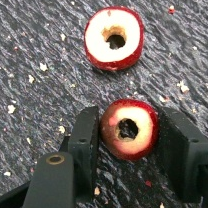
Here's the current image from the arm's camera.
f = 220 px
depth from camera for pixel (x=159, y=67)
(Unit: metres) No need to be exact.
0.11
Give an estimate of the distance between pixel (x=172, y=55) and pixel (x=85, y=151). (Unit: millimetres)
73
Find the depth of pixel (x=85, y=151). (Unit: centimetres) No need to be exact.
7
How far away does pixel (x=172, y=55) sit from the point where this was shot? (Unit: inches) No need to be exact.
4
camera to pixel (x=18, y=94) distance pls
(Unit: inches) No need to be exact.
5
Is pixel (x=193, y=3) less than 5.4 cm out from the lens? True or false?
false
